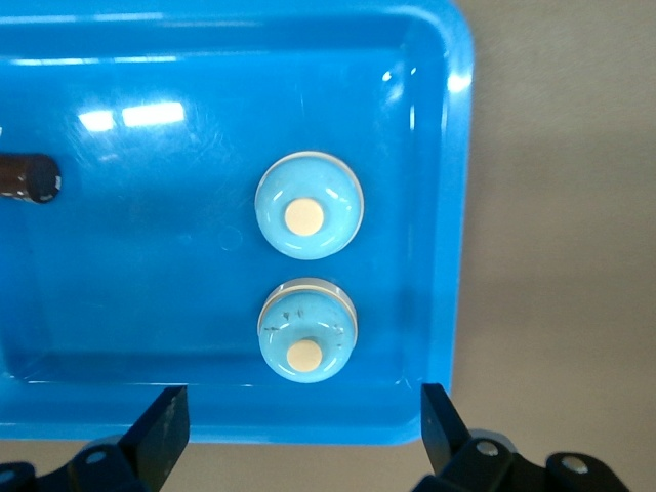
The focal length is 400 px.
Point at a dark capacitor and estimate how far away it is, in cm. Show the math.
Location: (26, 176)
Endpoints: (30, 154), (30, 201)
Apparent span = 201 − 154 = 47 px
Real span ≈ 2.8 cm
Depth = focal length × real span ÷ apparent span = 400 × 2.8 ÷ 47 = 23.8 cm
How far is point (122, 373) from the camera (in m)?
0.281
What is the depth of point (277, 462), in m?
0.301
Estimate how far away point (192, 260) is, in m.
0.257
